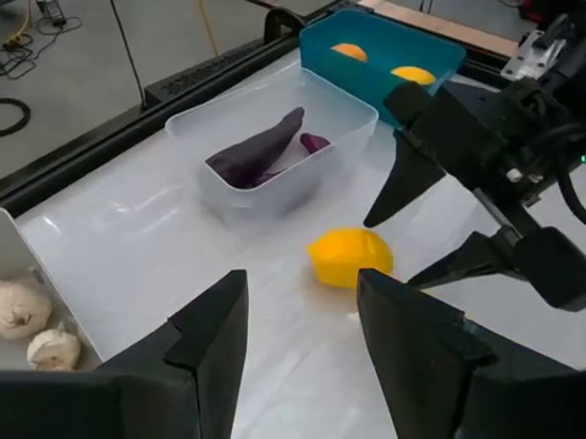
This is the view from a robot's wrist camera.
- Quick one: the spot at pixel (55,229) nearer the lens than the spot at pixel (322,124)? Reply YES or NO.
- YES
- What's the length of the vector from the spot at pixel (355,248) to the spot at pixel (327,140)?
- 17.3 cm
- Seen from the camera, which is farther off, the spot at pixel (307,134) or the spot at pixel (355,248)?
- The spot at pixel (307,134)
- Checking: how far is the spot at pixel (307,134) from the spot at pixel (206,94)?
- 14.8 cm
